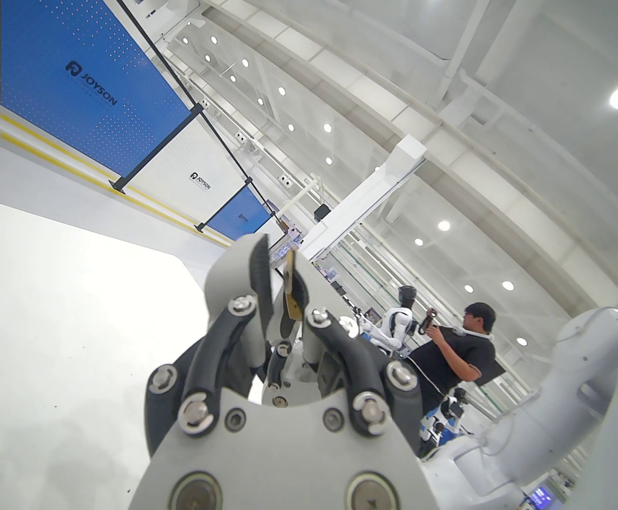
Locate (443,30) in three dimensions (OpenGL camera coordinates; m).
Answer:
(2.971, 4.476, -4.118)

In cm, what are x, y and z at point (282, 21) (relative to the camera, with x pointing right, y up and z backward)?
(-31.4, 725.8, -666.2)

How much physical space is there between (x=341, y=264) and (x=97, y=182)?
262.85 inches

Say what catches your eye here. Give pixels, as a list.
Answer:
- key (289, 294)

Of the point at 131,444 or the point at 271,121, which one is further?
the point at 271,121

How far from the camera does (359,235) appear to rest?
780.4cm

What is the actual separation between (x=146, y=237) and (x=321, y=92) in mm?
7472

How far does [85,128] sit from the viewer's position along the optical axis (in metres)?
1.707

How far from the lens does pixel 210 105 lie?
25.284ft

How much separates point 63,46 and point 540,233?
807.7 cm

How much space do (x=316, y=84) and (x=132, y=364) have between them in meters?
8.788

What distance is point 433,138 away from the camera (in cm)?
578.9

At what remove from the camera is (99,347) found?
1.001 feet

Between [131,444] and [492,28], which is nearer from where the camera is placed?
[131,444]

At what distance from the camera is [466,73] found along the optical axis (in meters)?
4.539

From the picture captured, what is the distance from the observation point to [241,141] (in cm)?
759.6

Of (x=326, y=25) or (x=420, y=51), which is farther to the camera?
(x=326, y=25)

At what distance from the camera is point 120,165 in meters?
2.141
